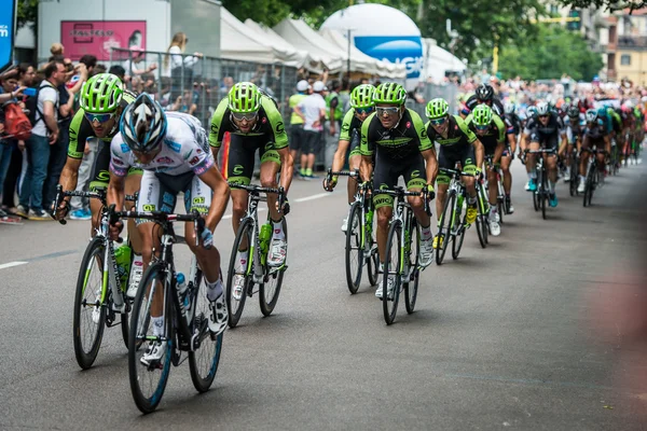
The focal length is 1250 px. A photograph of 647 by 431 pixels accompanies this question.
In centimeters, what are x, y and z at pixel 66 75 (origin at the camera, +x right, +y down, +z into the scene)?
(-328, -178, 1588)

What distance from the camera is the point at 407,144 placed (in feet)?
35.2

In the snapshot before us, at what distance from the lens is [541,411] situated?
690cm

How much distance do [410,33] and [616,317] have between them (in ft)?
93.5

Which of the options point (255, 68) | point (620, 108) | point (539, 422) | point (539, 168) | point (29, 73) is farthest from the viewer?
point (620, 108)

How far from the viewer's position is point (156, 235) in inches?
278

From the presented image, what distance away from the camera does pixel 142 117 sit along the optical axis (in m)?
6.37

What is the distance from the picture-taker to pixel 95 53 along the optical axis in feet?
72.2

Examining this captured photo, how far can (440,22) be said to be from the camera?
63.0 metres

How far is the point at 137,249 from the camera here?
765 centimetres

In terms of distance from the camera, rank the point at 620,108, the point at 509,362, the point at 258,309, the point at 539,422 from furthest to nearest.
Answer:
the point at 620,108, the point at 258,309, the point at 509,362, the point at 539,422

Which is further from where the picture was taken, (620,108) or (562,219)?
(620,108)

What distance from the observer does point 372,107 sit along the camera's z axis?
43.5 feet

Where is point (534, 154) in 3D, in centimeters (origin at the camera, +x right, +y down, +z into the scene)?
(326, -94, 1930)

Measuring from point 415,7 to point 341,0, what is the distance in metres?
22.6

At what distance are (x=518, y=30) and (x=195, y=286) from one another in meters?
58.1

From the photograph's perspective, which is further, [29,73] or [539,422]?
[29,73]

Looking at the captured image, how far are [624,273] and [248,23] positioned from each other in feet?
54.8

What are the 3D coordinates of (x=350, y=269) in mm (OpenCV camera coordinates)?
(239, 474, 10852)

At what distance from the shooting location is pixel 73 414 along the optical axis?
21.3 ft

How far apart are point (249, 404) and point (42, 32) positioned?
1688cm

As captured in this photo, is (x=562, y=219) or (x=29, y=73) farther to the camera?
(x=562, y=219)

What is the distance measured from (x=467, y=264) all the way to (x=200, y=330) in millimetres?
6836
